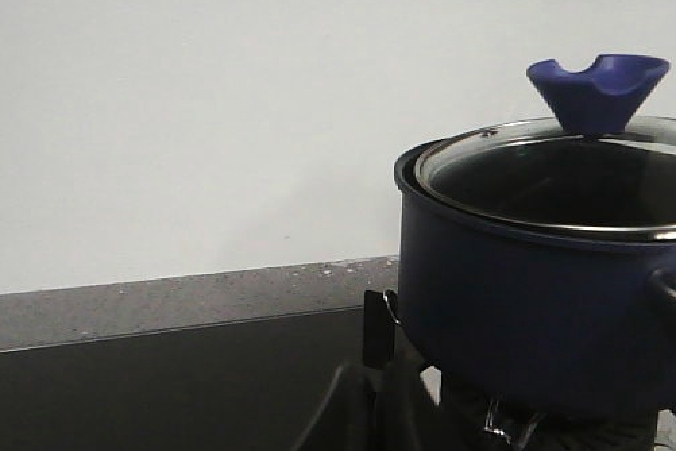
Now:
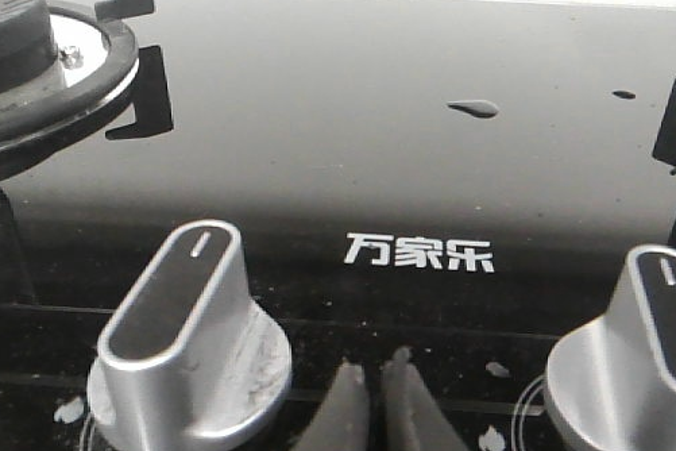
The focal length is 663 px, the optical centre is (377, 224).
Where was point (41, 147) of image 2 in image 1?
out of view
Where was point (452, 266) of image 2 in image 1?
out of view
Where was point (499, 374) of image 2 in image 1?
out of view
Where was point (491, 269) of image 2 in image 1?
out of view
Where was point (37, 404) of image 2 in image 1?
out of view
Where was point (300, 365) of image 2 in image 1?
out of view
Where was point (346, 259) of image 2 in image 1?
out of view
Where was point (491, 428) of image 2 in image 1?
out of view
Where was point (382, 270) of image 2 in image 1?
out of view
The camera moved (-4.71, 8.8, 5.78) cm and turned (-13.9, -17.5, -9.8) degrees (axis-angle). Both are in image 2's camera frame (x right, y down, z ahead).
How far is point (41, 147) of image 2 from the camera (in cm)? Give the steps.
In image 1: out of view, so can't triangulate
Estimated depth ≈ 25.5 cm
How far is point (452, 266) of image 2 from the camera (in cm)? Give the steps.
In image 1: out of view, so can't triangulate
Estimated depth ≈ 20.6 cm
